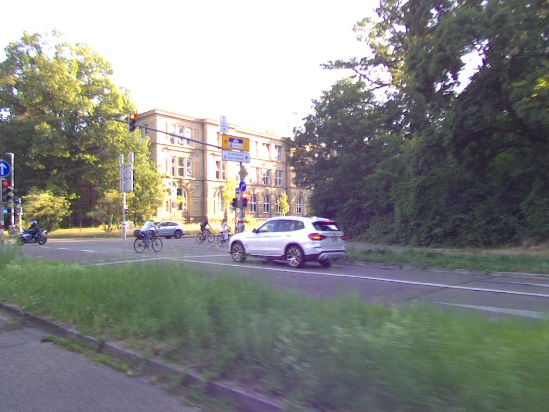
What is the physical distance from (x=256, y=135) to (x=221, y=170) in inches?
416

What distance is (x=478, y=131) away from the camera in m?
18.5

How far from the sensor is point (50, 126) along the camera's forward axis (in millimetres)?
54520

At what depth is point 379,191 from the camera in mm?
27111

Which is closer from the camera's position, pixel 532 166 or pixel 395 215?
pixel 532 166

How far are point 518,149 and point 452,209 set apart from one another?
5931mm

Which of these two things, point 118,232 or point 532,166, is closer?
point 532,166

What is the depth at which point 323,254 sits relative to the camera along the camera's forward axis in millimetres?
13627

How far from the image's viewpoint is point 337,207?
108 ft

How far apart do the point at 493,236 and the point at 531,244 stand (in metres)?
3.01

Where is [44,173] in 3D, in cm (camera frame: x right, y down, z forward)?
(-2865, -396, 5463)

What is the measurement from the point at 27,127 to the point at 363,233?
4497cm

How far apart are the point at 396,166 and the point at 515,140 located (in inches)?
234

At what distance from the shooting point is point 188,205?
6379 centimetres

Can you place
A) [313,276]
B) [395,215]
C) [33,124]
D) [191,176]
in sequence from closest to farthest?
1. [313,276]
2. [395,215]
3. [33,124]
4. [191,176]

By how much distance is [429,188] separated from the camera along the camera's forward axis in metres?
21.8

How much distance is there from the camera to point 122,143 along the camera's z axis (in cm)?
5417

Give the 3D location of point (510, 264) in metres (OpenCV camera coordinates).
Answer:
(6.96, 1.68, 12.83)

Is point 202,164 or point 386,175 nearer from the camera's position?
point 386,175

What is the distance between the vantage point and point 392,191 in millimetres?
25402

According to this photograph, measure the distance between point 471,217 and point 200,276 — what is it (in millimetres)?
18496

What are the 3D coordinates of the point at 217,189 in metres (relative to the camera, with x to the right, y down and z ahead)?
(-8.58, -2.44, 66.86)

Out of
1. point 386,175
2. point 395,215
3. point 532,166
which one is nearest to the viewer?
point 532,166
